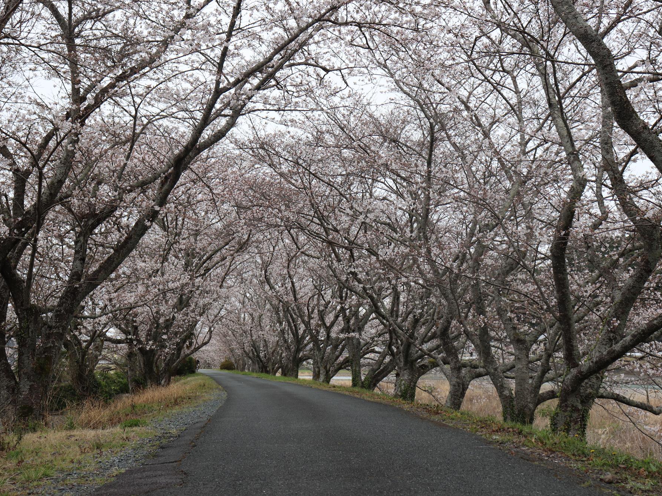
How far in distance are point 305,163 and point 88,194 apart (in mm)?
5649

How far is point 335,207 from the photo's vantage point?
13445mm

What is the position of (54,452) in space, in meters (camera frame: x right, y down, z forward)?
(-3.60, 2.67, 5.90)

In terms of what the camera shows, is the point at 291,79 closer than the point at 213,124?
Yes

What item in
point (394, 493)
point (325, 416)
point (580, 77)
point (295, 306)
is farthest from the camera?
point (295, 306)

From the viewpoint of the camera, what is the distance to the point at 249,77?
810 cm

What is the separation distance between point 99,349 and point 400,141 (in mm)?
12682

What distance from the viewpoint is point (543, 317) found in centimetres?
841

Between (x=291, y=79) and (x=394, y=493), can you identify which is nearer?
(x=394, y=493)

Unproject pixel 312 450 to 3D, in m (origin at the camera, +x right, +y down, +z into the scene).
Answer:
(-0.23, 2.60, 5.79)

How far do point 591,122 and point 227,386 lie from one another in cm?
1959

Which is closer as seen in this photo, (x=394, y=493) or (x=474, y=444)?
(x=394, y=493)

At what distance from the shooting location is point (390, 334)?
1575 cm

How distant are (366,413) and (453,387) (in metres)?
4.07

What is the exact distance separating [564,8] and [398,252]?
9080 millimetres

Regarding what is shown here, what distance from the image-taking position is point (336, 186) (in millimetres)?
12460

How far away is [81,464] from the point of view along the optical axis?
5.33 metres

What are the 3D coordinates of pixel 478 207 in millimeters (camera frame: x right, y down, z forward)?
(3018, -830, 9174)

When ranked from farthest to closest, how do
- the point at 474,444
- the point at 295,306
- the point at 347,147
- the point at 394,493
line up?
1. the point at 295,306
2. the point at 347,147
3. the point at 474,444
4. the point at 394,493

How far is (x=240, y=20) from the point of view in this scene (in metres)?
7.56

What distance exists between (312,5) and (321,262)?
12233 millimetres

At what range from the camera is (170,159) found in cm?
1116

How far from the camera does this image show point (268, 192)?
14.1 m
